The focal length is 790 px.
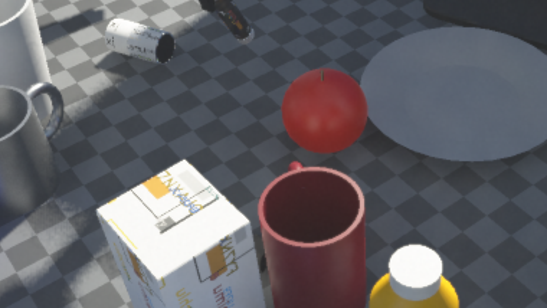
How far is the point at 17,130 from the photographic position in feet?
2.057

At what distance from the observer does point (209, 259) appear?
19.09 inches

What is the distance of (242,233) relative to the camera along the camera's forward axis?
19.36 inches

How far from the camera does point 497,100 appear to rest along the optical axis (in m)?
0.710

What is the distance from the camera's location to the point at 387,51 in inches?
29.66

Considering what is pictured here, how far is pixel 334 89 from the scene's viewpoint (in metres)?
0.646
